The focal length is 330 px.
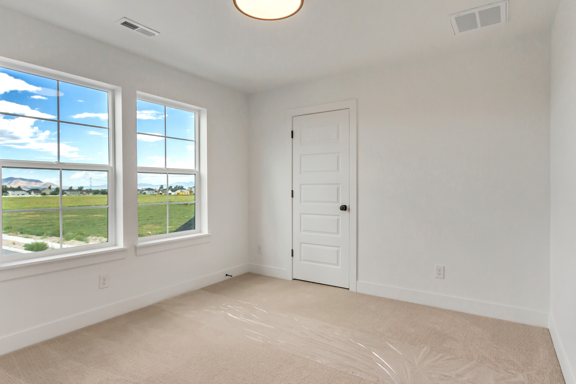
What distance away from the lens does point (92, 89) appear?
3063 mm

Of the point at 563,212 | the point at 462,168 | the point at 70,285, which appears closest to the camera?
the point at 563,212

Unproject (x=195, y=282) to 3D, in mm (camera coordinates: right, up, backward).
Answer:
(-1119, -1084, -3935)

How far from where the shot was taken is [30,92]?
2649 millimetres

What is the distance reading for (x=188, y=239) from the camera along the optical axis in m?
3.86

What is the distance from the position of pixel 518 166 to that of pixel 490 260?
35.9 inches

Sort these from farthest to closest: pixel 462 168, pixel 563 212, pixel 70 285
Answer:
pixel 462 168 > pixel 70 285 > pixel 563 212

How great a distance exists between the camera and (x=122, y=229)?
3187mm

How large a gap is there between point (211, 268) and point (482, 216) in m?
3.11

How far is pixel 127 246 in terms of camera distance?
3211 millimetres

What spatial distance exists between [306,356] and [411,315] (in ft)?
4.22

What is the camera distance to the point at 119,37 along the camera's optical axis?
289 cm

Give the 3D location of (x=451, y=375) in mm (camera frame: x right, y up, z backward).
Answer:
(1071, -1204, -2199)

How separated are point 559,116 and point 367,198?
1.85 metres

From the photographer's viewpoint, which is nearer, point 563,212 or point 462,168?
point 563,212

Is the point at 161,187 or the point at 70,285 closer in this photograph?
the point at 70,285

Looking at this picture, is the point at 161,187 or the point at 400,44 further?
the point at 161,187

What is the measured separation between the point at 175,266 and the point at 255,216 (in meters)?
1.43

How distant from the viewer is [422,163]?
3.50 m

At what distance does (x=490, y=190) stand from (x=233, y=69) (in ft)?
9.77

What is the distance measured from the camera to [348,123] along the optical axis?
3950mm

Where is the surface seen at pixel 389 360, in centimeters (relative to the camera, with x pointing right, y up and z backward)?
(72, -120, -237)

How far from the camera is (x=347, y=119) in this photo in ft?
13.0
